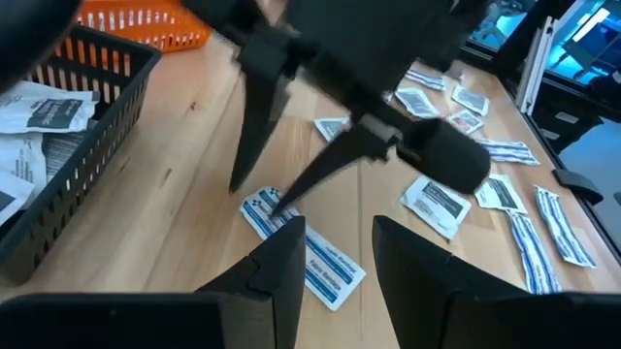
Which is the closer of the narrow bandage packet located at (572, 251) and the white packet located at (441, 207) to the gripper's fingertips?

white packet

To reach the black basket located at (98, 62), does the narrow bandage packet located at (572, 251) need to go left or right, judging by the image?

left

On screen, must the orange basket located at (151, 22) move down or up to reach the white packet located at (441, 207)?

down

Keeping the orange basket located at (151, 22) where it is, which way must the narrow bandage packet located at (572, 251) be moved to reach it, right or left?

left

